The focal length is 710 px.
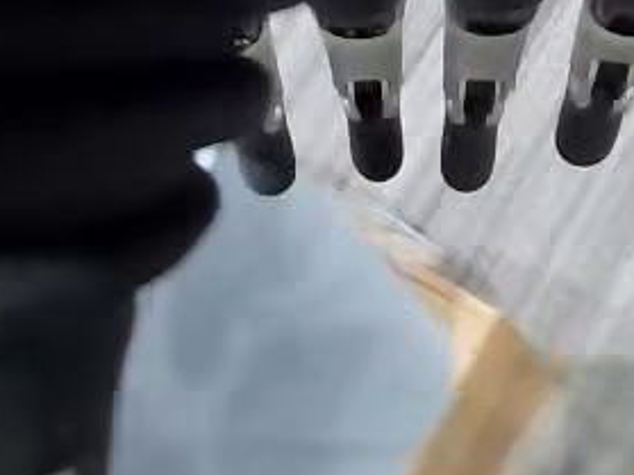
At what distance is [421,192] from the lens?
684 mm

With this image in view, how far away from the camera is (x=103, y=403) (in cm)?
8.3

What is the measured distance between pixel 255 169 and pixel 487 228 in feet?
1.679

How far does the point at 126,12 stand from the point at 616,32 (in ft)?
0.337

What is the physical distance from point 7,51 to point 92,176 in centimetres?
1.3

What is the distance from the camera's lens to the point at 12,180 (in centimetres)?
6.5

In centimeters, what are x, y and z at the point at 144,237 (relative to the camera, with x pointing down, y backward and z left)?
(0.0, -7.7, 1.8)

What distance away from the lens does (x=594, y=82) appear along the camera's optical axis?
15.0 centimetres

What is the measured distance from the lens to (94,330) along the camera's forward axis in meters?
0.077

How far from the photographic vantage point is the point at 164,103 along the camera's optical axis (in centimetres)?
7.1

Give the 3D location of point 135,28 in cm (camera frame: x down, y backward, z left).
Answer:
(-1.8, -6.4, 1.6)

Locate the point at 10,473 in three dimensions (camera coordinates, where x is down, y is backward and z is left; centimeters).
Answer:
(2.4, -7.7, 3.1)

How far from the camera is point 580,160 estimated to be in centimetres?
18.0

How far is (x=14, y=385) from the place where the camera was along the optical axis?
0.243ft

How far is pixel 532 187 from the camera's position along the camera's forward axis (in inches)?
25.19
